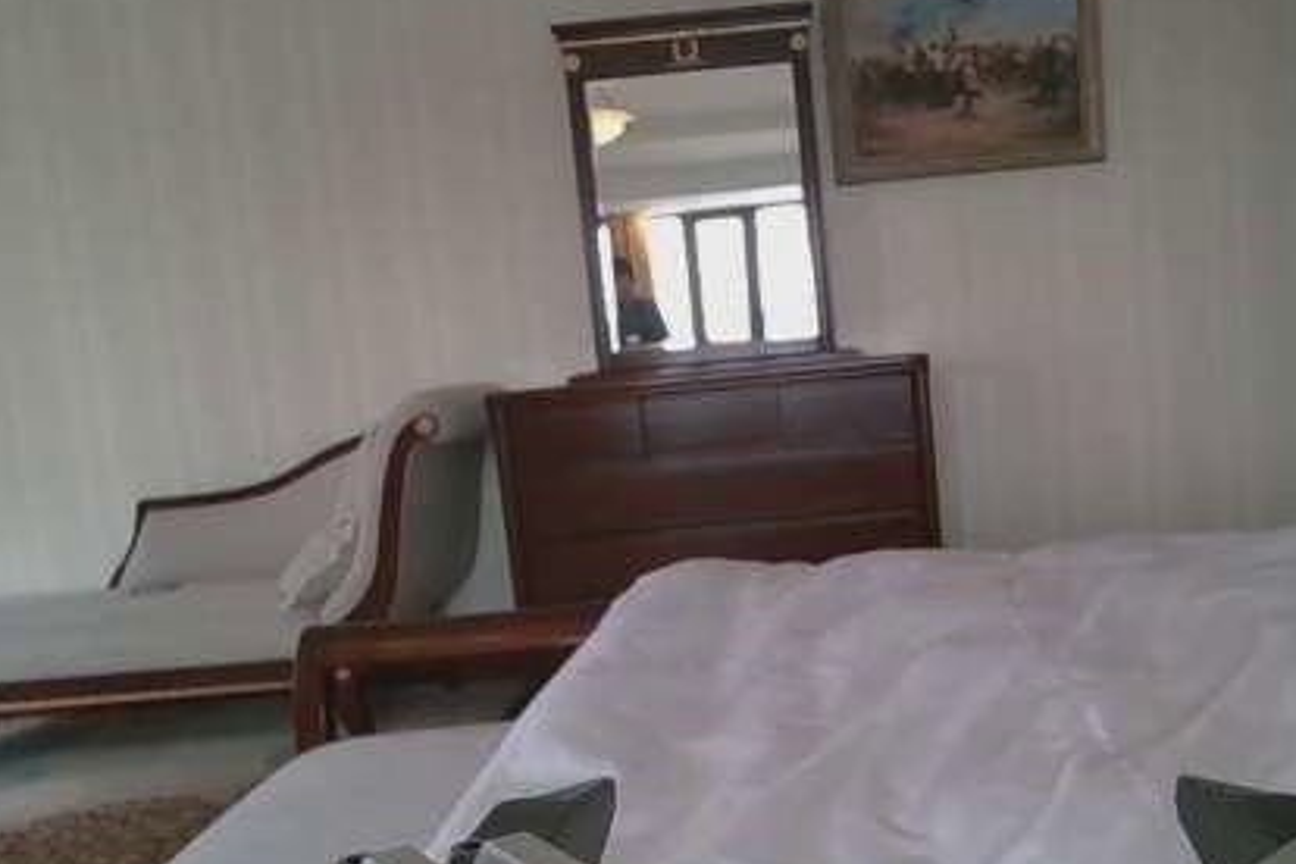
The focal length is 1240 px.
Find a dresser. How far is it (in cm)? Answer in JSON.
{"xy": [796, 458], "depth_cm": 327.5}
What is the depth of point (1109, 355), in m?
3.74
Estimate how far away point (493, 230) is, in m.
3.63
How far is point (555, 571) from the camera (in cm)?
329.2
